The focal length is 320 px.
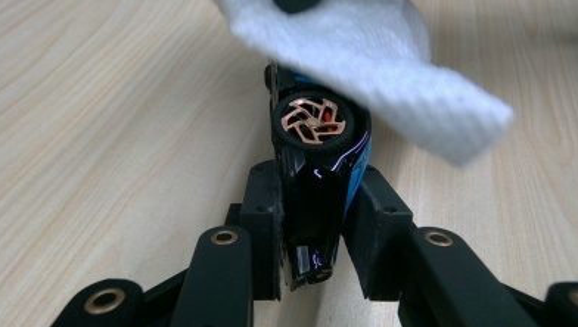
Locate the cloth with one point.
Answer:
(369,55)

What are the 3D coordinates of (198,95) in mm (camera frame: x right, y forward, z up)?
(-51, 179, 38)

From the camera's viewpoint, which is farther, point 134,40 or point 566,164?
point 134,40

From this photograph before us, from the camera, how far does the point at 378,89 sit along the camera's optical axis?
0.269 feet

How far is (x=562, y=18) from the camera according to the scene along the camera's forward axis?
0.25 m

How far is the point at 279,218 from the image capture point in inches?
3.14

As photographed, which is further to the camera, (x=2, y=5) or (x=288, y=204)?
(x=2, y=5)

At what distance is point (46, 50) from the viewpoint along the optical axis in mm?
193

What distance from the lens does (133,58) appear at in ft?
0.64

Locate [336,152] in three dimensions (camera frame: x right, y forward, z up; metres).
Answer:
(0.011, 0.077, 0.003)

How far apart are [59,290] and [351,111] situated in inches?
4.84

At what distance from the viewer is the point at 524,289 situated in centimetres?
12.8

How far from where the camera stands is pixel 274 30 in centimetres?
9.4

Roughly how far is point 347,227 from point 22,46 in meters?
0.23

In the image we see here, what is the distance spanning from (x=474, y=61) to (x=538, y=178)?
92 mm

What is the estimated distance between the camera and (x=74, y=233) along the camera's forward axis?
5.08 inches

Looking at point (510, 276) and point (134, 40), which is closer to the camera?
point (510, 276)

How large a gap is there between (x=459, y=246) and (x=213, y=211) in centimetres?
9.9
